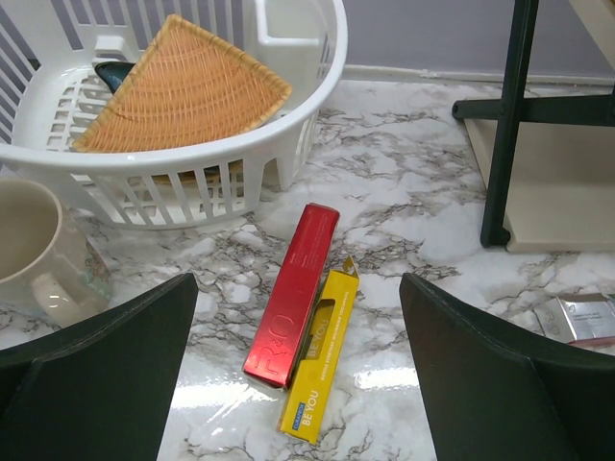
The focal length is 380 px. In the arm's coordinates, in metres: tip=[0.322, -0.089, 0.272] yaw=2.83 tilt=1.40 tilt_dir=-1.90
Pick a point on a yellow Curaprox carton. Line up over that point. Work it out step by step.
Yellow Curaprox carton: pixel (306, 400)
Where the gripper would land: (277, 375)
Gap right in the image ~ 0.026 m
Gap up in the image ~ -0.019 m
Image right, in the arm's axes = (cos(yaw), sin(yaw)) = (cos(2.83), sin(2.83)) = (-0.952, 0.307)
Image up, in the arm's axes = (-sin(yaw), cos(yaw)) = (-0.307, -0.952)
Move = gap right * image right + gap up * image up = 0.026 * (-0.952, 0.307) + (-0.019) * (-0.307, -0.952) = (-0.019, 0.026) m
Goal = tip + move = (0.322, -0.089) + (-0.019, 0.026) = (0.303, -0.063) m
Distance to move = sqrt((-0.019)**2 + 0.026**2) = 0.032 m
Lined up before the move (within 0.02 m)? 0.032 >= 0.02, so no
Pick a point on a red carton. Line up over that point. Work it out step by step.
Red carton: pixel (276, 346)
Where the gripper would land: (277, 375)
Gap right in the image ~ -0.002 m
Gap up in the image ~ 0.026 m
Image right, in the arm's axes = (cos(yaw), sin(yaw)) = (cos(2.83), sin(2.83)) = (-0.952, 0.307)
Image up, in the arm's axes = (-sin(yaw), cos(yaw)) = (-0.307, -0.952)
Move = gap right * image right + gap up * image up = -0.002 * (-0.952, 0.307) + 0.026 * (-0.307, -0.952) = (-0.006, -0.025) m
Goal = tip + move = (0.322, -0.089) + (-0.006, -0.025) = (0.316, -0.114) m
Distance to move = sqrt((-0.006)**2 + (-0.025)**2) = 0.026 m
Lined up before the move (within 0.02 m)? 0.026 >= 0.02, so no
